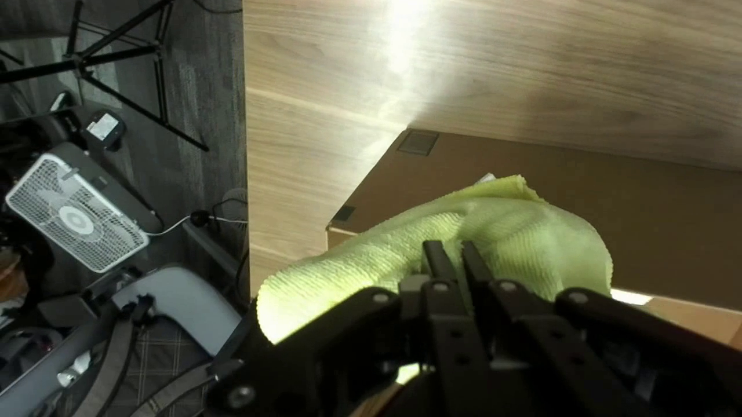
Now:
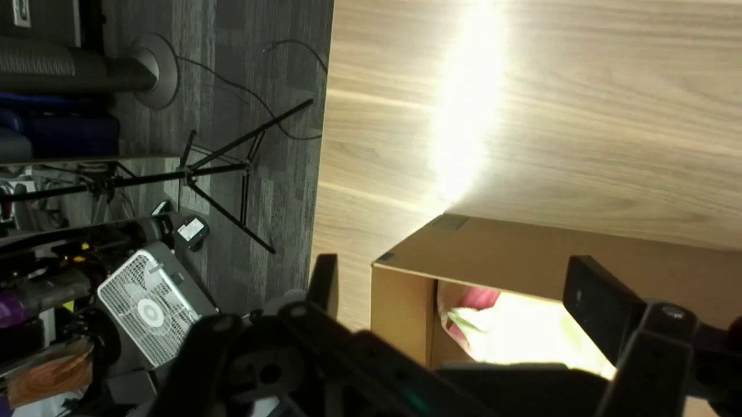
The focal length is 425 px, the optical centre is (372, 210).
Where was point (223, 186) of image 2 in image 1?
[132, 74]
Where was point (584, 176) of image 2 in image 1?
[583, 83]
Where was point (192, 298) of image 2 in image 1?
[122, 203]
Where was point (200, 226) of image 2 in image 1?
[114, 122]
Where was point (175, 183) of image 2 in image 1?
[69, 73]
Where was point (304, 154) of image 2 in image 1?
[227, 32]
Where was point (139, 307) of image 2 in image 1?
[61, 215]
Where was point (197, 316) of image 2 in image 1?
[132, 223]
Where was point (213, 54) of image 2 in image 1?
out of view
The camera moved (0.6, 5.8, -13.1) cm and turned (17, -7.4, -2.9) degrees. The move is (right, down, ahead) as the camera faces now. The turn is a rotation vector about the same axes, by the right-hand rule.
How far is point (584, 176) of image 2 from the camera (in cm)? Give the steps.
In image 1: (583, 83)
Lens distortion: small
Corrected for the turn = (583, 83) rotated by (-17, 7.4, 2.9) degrees = (649, 221)
Shift in x = 649 - 584 = 65 px
Pixels from centre = 649 - 372 = 277 px
Depth = (focal length · move right - pixels from centre · move ahead) / shift = (425 · 0.6 - 277 · (-13.1)) / 65 = (255 - (-3628.7)) / 65 = 3883.7 / 65 = 59.7 cm
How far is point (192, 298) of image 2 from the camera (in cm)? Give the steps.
In image 1: (122, 203)
Lens distortion: small
Corrected for the turn = (122, 203) rotated by (-17, 7.4, 2.9) degrees = (182, 317)
Shift in y = 317 - 298 = 19 px
Pixels from centre = 317 - 210 = 107 px
Depth = (focal length · move down - pixels from centre · move ahead) / shift = (425 · 5.8 - 107 · (-13.1)) / 19 = (2465 - (-1401.7)) / 19 = 3866.7 / 19 = 203.5 cm
